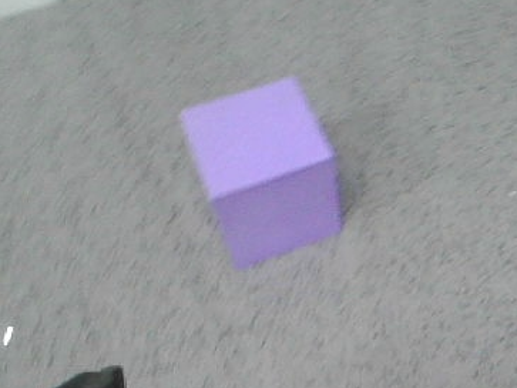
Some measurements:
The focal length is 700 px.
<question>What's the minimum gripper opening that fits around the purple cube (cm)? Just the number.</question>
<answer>6.1</answer>
